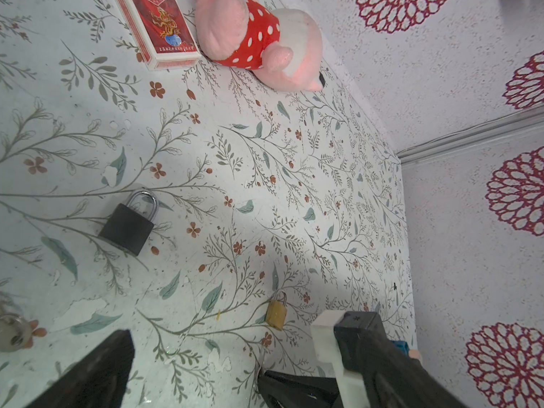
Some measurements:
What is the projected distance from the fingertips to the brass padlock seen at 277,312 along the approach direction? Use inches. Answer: About 5.3 inches.
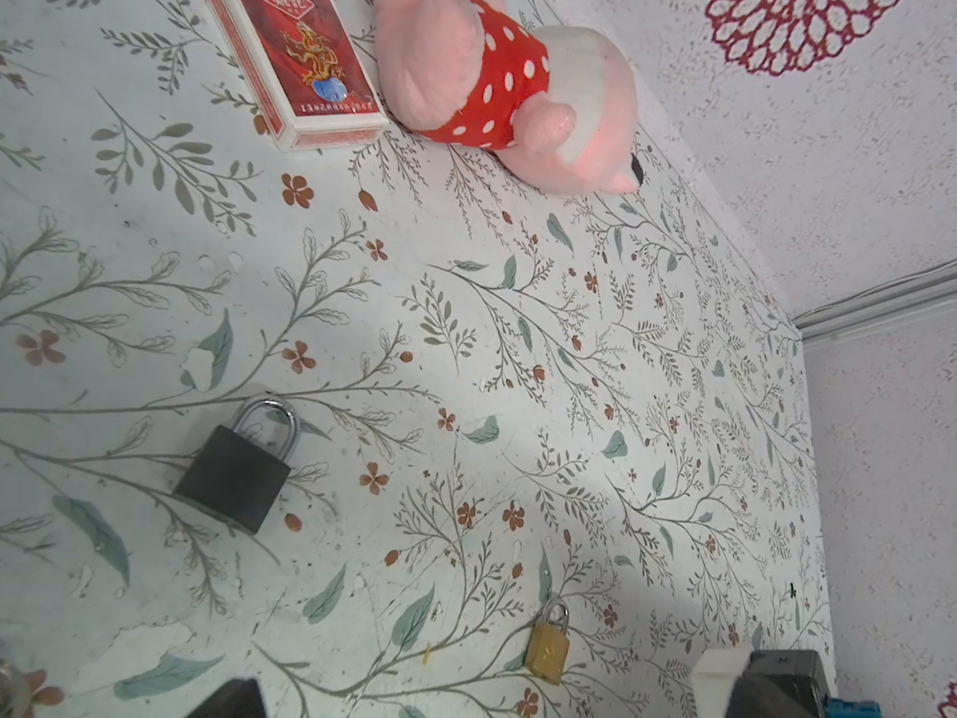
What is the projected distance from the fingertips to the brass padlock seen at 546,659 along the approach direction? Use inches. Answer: About 5.1 inches.
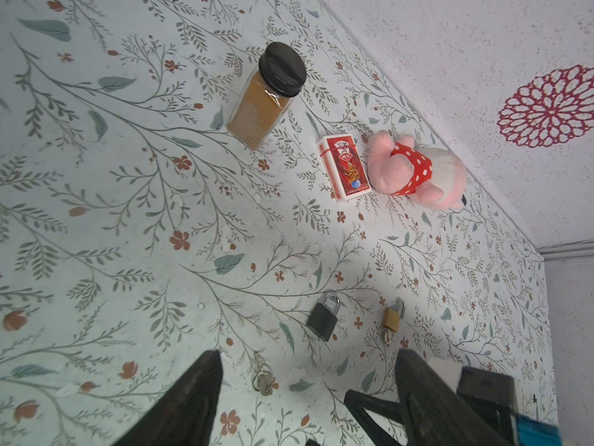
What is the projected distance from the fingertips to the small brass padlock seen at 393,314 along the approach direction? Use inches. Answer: About 7.8 inches.
